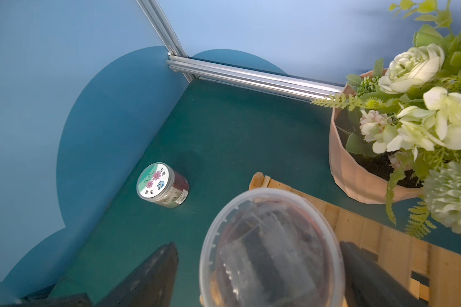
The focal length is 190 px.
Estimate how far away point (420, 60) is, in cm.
18.4
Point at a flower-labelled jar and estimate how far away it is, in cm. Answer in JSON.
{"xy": [162, 188], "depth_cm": 41.0}
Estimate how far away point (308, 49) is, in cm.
42.7
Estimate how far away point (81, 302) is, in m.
0.102
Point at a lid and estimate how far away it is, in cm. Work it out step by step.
Pixel: (271, 275)
Edge pixels: (200, 257), (341, 257)
Apparent span = 341 - 200 = 141 px
Actual span: about 6.5 cm
Distance from the camera = focal length * actual span / apparent span = 190 * 6.5 / 141 = 8.8 cm
